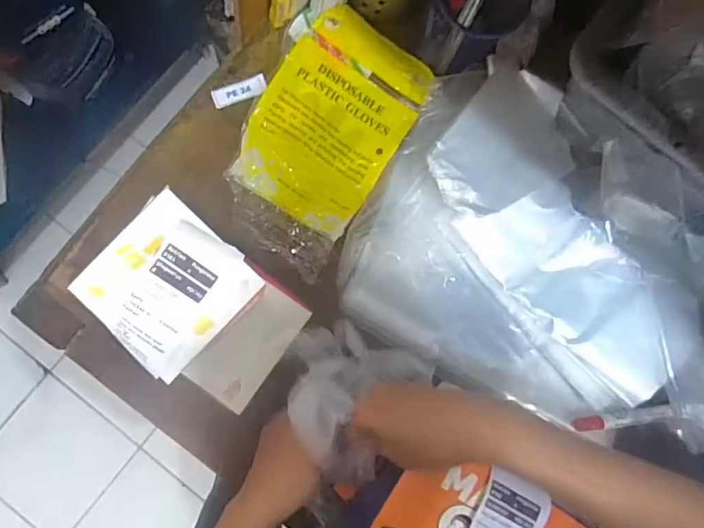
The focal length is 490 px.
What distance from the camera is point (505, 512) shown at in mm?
380

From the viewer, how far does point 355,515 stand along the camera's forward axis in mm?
436

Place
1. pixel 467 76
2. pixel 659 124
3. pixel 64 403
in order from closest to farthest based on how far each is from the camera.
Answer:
pixel 659 124 < pixel 467 76 < pixel 64 403

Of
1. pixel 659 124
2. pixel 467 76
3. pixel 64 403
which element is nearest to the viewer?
pixel 659 124

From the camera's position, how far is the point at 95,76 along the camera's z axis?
3.594ft

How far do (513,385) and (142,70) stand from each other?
4.303ft

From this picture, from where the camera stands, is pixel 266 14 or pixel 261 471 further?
pixel 266 14

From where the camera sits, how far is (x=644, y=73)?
0.47m

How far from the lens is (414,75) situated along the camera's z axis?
53.2 centimetres

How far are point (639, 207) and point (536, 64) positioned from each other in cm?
19.1

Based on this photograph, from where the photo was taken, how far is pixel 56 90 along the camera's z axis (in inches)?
42.51

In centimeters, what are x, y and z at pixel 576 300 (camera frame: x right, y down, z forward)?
(22.3, 3.7, 52.4)

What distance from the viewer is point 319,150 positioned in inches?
19.92

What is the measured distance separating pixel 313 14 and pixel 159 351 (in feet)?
1.23

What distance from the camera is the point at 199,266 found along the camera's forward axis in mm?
359

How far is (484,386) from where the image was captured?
52.4 cm

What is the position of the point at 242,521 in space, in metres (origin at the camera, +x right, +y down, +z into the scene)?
(-0.082, 0.192, 0.357)

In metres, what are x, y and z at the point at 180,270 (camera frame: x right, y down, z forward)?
(-0.129, 0.005, 0.354)

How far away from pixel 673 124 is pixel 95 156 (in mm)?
1099

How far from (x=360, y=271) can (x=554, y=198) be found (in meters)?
0.21

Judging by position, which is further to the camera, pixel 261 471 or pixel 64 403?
pixel 64 403

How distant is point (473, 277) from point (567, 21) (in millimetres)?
289

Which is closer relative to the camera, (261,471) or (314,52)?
(261,471)
